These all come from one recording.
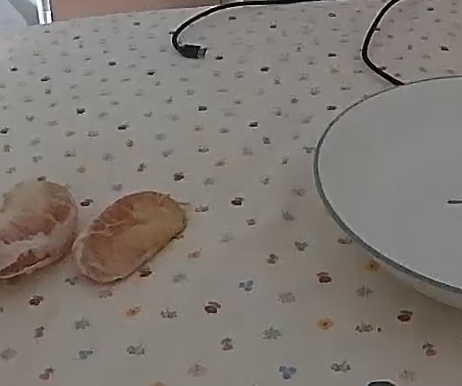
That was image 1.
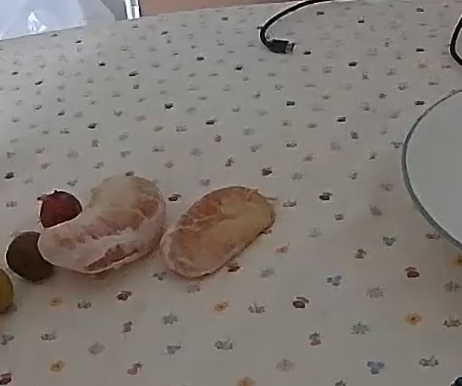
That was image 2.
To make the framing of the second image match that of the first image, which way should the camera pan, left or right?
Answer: right
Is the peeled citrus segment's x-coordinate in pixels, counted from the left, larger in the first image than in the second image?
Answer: no
